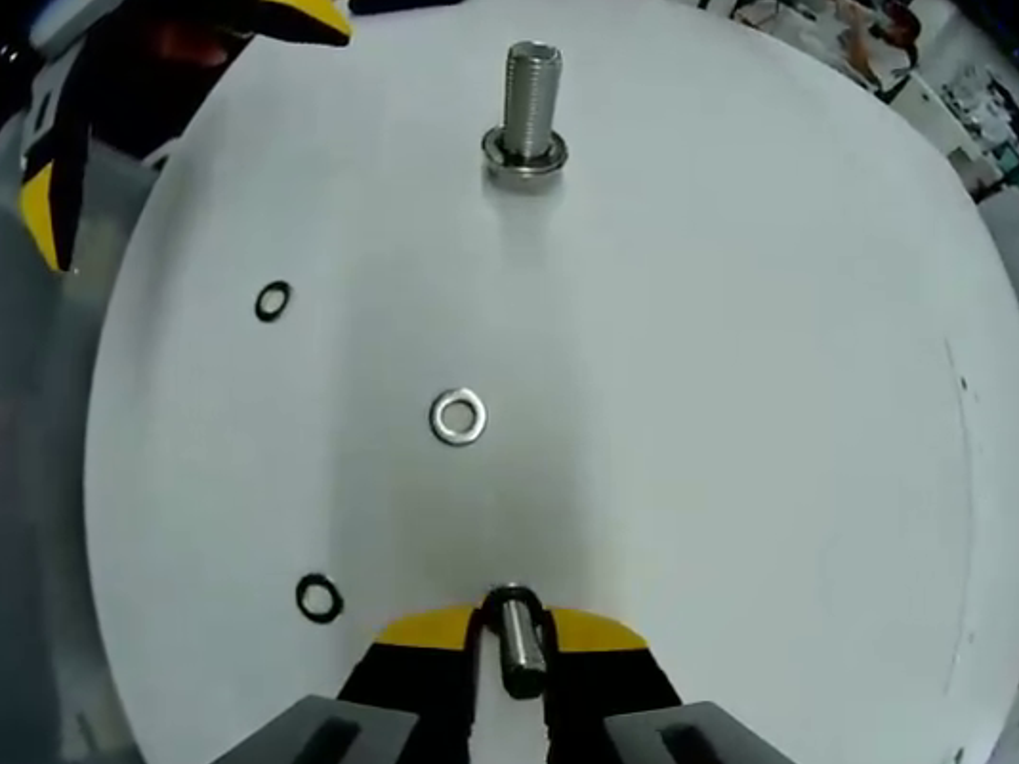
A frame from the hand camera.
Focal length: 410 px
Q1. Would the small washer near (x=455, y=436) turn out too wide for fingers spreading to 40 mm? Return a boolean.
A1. False

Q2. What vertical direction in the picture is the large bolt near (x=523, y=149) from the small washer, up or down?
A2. Up.

